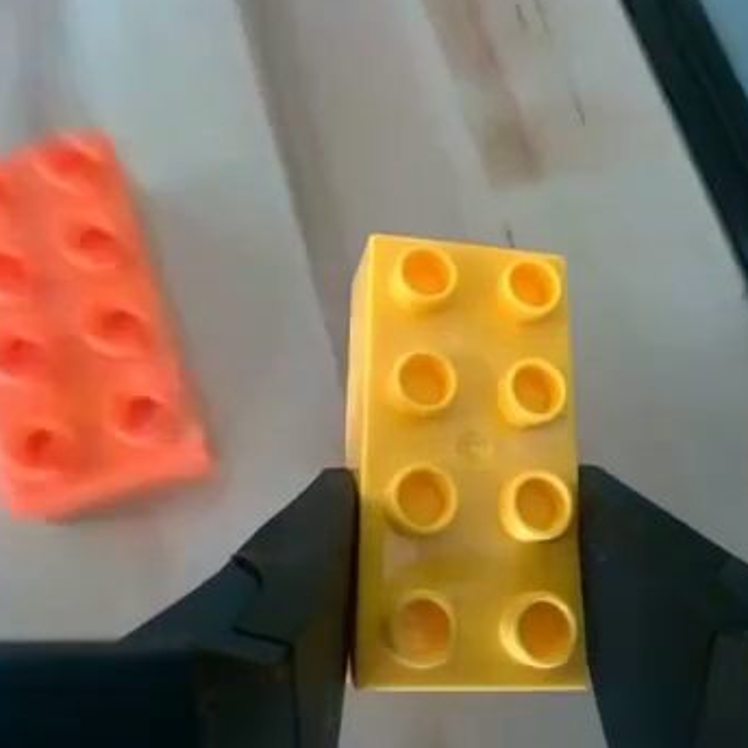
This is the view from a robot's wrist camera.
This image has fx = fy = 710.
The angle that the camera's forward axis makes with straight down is 17°.
